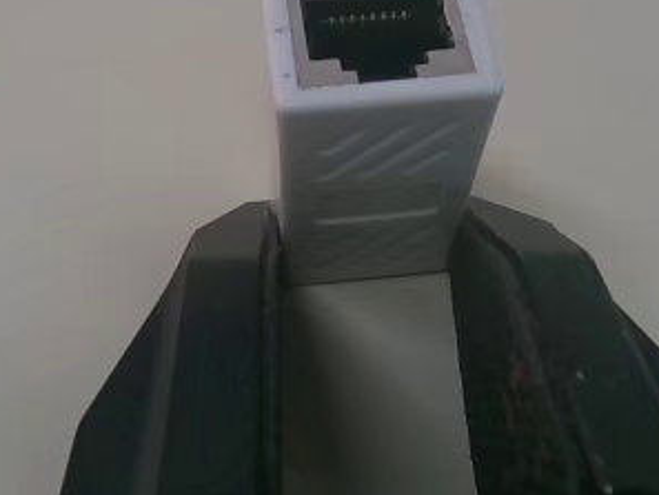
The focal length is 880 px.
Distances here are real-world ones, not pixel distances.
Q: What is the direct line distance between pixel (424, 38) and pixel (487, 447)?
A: 0.037 metres.
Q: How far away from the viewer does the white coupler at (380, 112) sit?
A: 0.076 metres.
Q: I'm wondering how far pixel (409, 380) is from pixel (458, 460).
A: 0.009 metres.
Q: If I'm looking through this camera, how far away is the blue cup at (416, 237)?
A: This image doesn't seem to have a blue cup in it.
